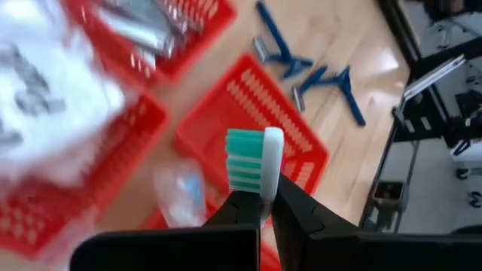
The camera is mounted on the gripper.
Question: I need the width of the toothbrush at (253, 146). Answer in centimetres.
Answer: Roughly 1.8 cm.

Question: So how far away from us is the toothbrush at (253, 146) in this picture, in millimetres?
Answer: That's 79 mm.

